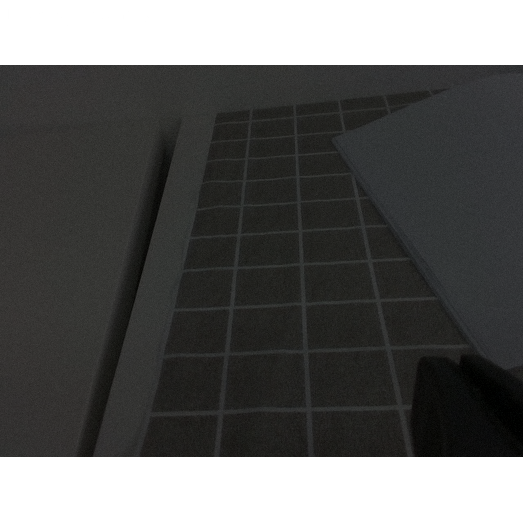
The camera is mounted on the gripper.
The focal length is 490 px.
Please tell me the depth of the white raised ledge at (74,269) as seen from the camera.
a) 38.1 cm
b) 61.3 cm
a)

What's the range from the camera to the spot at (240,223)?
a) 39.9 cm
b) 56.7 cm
a)

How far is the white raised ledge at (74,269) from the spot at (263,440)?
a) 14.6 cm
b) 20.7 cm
b)

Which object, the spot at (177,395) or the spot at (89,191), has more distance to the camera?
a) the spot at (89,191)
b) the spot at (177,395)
a)

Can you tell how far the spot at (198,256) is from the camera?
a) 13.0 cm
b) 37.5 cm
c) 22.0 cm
b)

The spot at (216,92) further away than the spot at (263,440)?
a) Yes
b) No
a)

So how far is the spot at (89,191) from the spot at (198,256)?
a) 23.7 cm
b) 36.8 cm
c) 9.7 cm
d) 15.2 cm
d)

